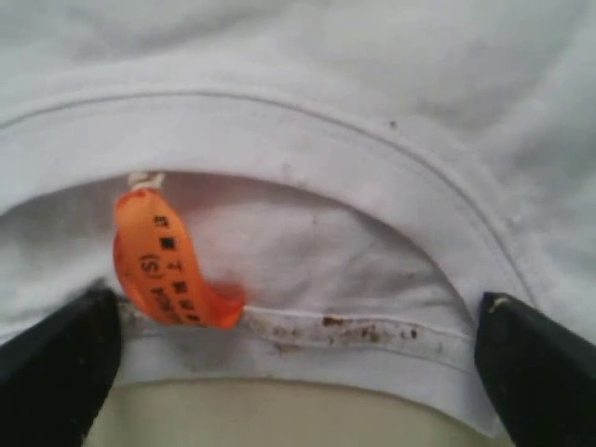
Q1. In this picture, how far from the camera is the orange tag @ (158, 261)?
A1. Around 9.4 centimeters

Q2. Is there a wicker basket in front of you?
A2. No, there isn't one.

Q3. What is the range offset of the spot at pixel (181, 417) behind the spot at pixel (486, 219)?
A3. Around 2.0 centimeters

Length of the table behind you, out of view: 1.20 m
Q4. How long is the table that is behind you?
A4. The table behind me is 1.20 m long.

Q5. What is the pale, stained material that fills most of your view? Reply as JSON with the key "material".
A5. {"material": "white fabric"}

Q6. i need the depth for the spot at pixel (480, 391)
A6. Around 12.7 centimeters

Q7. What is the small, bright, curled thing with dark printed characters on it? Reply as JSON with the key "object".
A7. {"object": "orange tag"}

